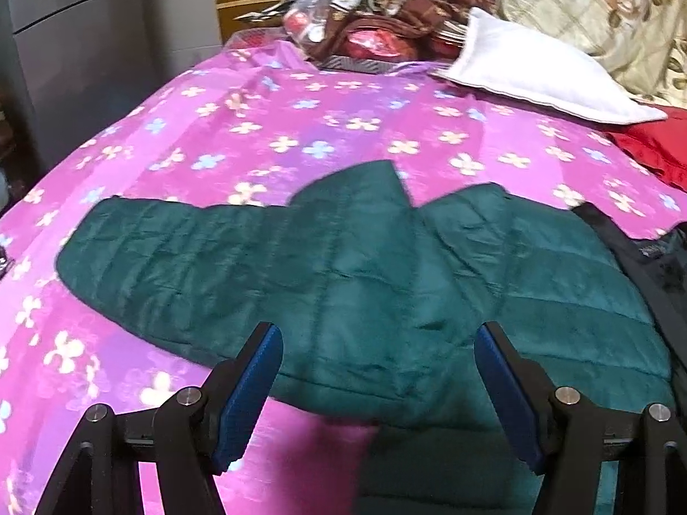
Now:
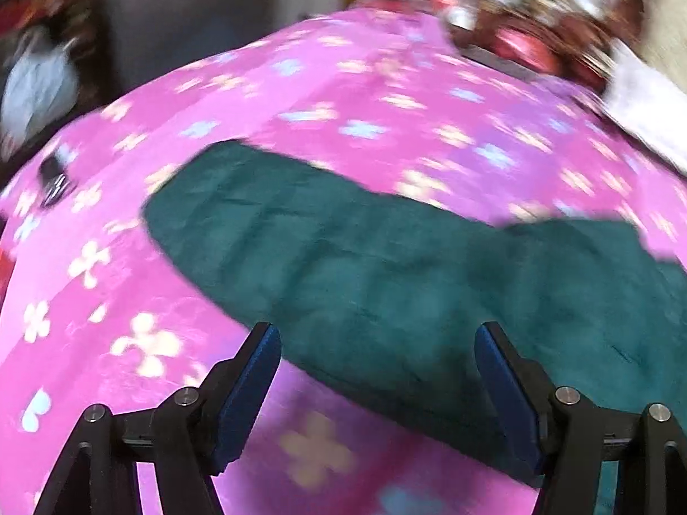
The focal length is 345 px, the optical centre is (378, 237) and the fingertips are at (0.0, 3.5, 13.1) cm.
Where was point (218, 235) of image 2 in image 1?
[96, 265]
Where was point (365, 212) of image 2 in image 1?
[189, 224]
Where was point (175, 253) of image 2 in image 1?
[73, 286]
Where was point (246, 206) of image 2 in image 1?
[112, 241]
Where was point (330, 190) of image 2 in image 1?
[170, 214]
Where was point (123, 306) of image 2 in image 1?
[49, 331]
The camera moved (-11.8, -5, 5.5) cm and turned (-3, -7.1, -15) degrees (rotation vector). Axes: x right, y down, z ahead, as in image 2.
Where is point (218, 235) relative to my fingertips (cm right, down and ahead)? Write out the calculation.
Match in image 1: (96, 265)
Lens distortion: too large to triangulate
Depth by eye ≈ 20.9 cm
Right of the camera ≈ -10.5 cm
Down from the camera ≈ -0.2 cm
Offset = (right, down, depth) - fingertips = (-10.5, -0.2, 20.9) - (0.0, 3.5, 13.1) = (-10.5, -3.7, 7.8) cm
Is that point where the fingertips would close? no
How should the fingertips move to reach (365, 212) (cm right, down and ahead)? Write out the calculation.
Match in image 1: (189, 224)
Lens distortion: too large to triangulate
Depth by eye ≈ 24.1 cm
Right of the camera = (x - centre x) * depth / focal length = (365 - 378) * 24.1 / 345 = -0.9 cm
Down from the camera = (y - centre y) * depth / focal length = (212 - 237) * 24.1 / 345 = -1.7 cm
Offset = (right, down, depth) - fingertips = (-0.9, -1.7, 24.1) - (0.0, 3.5, 13.1) = (-0.9, -5.2, 11.0) cm
Is that point where the fingertips would close? no
